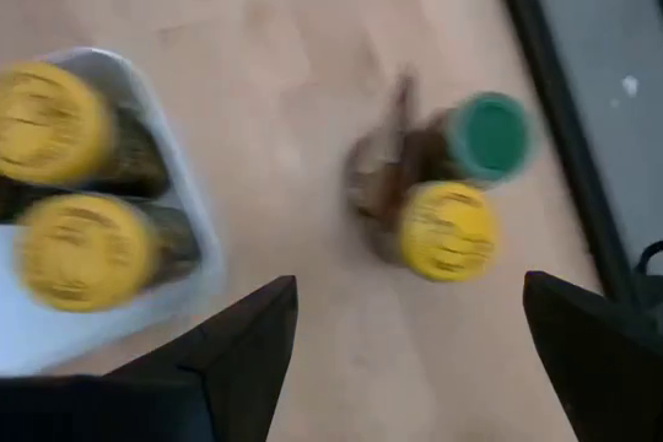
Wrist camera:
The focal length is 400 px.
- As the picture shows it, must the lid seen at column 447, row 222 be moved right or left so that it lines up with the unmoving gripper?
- Left
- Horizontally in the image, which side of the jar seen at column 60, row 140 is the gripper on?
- Right
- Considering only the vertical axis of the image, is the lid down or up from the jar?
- Down
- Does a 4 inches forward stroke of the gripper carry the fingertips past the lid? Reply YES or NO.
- YES
